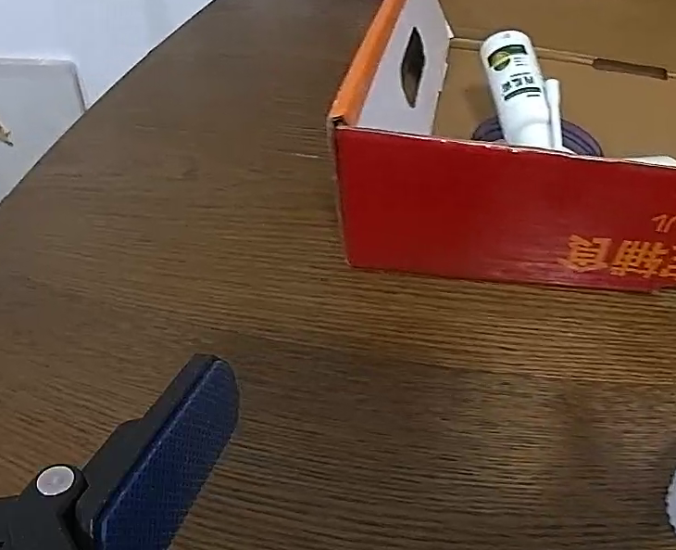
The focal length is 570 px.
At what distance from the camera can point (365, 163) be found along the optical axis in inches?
7.64

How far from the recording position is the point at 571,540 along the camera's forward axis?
0.153 meters

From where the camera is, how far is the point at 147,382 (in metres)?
0.206

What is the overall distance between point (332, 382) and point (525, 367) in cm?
7.0

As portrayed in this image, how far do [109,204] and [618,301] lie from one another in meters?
0.245

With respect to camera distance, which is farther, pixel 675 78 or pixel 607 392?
pixel 675 78

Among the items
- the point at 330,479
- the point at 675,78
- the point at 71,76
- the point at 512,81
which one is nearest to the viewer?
the point at 330,479

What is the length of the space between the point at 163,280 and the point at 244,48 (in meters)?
0.223

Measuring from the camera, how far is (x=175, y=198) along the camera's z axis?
0.909 feet

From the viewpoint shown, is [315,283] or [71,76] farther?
[71,76]

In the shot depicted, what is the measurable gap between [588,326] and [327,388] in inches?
4.07

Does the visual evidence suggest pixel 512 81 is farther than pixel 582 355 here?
Yes

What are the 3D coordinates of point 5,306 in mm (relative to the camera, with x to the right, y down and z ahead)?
(-157, 20, 234)

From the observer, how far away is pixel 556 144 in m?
0.238

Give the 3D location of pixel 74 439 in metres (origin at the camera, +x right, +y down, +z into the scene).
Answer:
(-0.099, 0.062, 0.189)

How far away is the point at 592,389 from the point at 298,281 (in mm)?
122

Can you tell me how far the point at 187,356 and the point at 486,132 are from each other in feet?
0.591

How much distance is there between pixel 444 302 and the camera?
8.76 inches

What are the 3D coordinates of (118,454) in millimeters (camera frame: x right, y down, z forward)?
(-35, 28, 82)

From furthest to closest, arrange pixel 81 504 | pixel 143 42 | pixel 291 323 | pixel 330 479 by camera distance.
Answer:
pixel 143 42 → pixel 291 323 → pixel 330 479 → pixel 81 504

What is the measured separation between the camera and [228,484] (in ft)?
0.583

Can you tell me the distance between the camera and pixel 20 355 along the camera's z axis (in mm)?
216

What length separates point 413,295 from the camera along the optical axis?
0.743 ft
